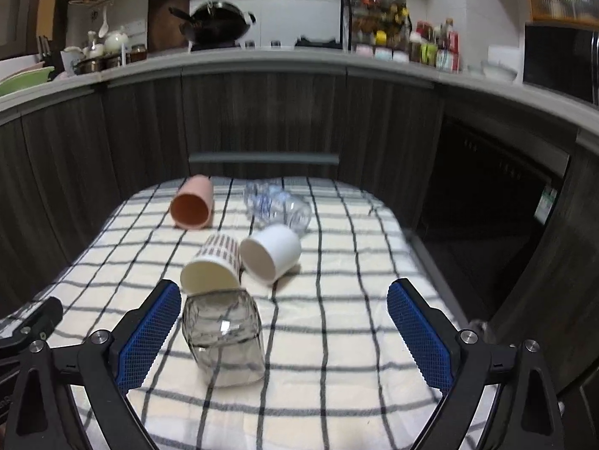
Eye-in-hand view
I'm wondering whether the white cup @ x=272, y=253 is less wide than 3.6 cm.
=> no
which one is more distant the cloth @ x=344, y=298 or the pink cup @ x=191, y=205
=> the pink cup
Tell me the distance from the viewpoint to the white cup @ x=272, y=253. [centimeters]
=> 31.8 cm
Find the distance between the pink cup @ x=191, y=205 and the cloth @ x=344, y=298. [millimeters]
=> 318 mm
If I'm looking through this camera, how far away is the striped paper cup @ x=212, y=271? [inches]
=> 11.3 in
